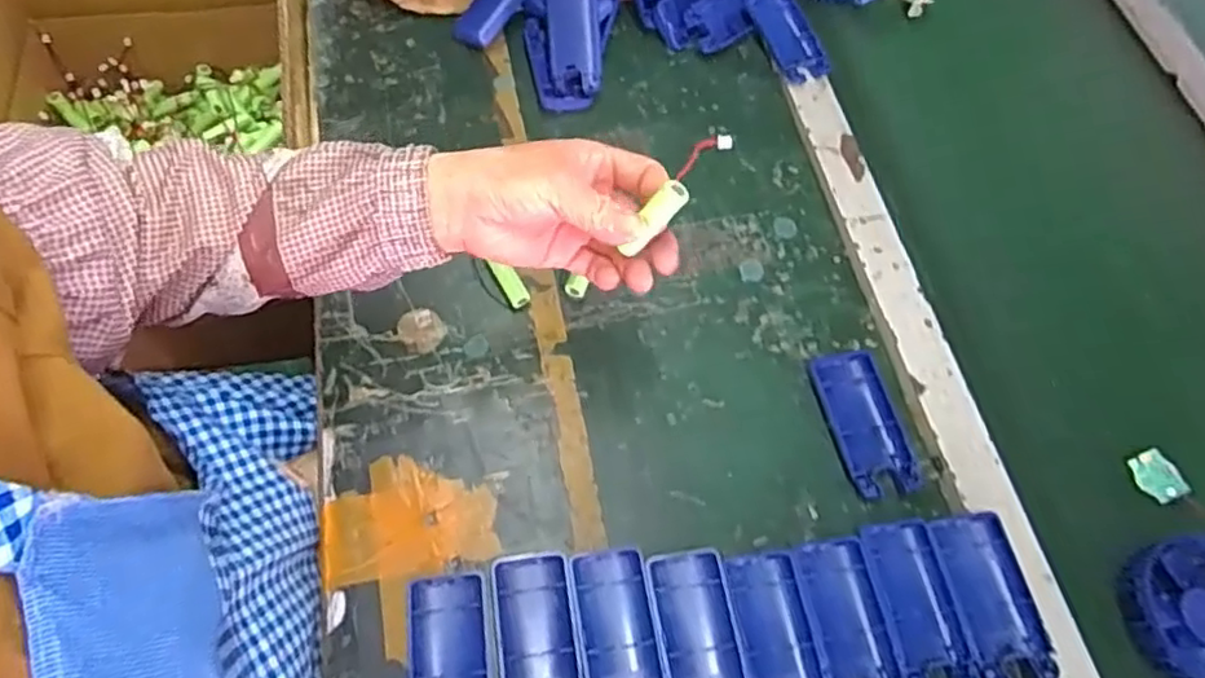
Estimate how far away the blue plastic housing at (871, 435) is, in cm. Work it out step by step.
Opposite edges: (844, 352), (902, 495)
Physical size ≈ 10.3 cm
Size in pixels = √((902 - 844)² + (495 - 352)²) = 154 px
Focal length ≈ 770 px
Distance from the camera = focal length · physical size / size in pixels = 770 · 10.3 / 154 = 51.5 cm
